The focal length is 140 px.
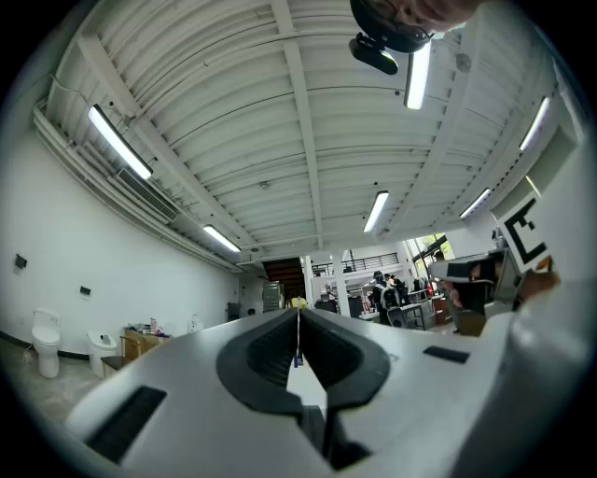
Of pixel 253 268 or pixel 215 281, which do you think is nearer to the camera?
pixel 215 281

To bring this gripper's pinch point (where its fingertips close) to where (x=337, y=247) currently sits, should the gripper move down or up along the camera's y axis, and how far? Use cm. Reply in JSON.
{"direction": "down", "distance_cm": 21.3}

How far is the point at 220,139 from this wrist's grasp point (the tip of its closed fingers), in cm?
197.7

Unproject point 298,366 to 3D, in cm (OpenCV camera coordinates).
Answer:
(2.5, 130.2, 114.7)

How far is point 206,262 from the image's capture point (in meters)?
3.72

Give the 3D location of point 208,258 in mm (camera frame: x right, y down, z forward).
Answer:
(-2419, 533, 3499)

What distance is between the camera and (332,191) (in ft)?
7.60

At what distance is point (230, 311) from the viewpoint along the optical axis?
13.575 feet

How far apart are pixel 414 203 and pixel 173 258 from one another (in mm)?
5300

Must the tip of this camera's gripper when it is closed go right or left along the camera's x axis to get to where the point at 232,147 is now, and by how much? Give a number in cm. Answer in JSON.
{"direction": "left", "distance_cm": 79.5}

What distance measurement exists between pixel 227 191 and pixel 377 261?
22.789 feet

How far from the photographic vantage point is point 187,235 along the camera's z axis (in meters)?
3.14

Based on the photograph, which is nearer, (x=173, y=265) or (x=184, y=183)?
(x=184, y=183)

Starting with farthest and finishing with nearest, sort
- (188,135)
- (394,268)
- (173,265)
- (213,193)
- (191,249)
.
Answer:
(394,268), (191,249), (173,265), (213,193), (188,135)

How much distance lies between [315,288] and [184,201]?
4.68 metres

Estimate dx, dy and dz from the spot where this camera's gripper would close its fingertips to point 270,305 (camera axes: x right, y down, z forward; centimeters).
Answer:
(-77.8, 189.7, 373.2)

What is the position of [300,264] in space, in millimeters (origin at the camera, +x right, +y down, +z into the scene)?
(145, 881, 4732)

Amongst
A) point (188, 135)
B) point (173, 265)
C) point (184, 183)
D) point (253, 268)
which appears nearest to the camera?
point (188, 135)

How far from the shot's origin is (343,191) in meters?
2.33

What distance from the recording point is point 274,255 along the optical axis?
4.20 metres

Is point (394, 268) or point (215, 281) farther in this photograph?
point (394, 268)

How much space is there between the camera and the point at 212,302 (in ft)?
11.85

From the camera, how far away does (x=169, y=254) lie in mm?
2544

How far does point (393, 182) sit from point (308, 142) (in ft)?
5.73

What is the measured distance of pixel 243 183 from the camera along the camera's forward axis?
1998mm

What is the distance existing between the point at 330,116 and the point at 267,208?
1810mm

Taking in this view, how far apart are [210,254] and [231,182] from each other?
2.34 m
